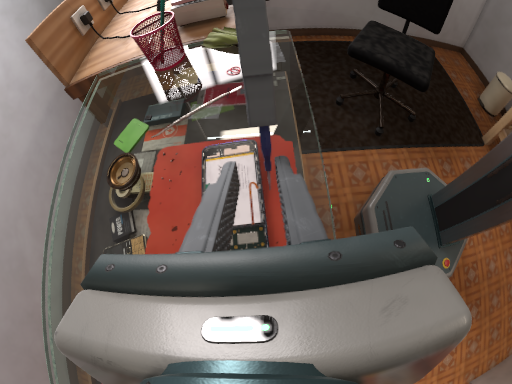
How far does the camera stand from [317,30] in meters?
1.711

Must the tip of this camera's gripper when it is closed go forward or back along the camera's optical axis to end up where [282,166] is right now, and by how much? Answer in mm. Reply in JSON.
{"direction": "back", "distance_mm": 32}

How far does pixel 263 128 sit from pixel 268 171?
0.145ft

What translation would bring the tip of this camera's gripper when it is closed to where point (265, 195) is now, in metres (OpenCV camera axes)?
(0.011, 0.023, 0.076)

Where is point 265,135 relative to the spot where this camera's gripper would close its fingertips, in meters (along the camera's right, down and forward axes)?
(0.008, -0.033, 0.002)

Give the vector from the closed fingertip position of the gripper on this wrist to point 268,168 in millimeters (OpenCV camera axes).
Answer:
(11, -5, 21)

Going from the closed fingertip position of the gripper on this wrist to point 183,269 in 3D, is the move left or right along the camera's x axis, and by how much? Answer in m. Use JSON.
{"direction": "left", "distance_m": 0.025}

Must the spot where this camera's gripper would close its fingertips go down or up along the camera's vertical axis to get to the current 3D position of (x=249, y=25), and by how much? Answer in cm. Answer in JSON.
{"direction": "up", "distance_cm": 10.8}

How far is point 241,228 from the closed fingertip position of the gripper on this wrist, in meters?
0.087

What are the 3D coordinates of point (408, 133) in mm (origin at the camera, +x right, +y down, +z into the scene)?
(1013, -388, 1307)

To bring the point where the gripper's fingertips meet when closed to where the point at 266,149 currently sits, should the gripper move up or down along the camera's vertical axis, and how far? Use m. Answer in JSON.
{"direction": "up", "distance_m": 0.021}

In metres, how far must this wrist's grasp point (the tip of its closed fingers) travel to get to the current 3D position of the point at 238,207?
0.079

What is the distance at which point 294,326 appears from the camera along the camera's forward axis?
50mm

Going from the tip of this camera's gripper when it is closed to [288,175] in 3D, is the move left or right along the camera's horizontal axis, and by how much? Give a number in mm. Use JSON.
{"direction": "right", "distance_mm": 21}

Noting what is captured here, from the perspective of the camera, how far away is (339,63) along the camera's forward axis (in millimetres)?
1590

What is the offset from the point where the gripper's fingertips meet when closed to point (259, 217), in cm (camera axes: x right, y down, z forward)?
(0.3, 4.7, 6.0)

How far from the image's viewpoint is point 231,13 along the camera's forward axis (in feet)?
1.539

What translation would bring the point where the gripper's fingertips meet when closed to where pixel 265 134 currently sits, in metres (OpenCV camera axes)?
(0.008, -0.034, 0.002)
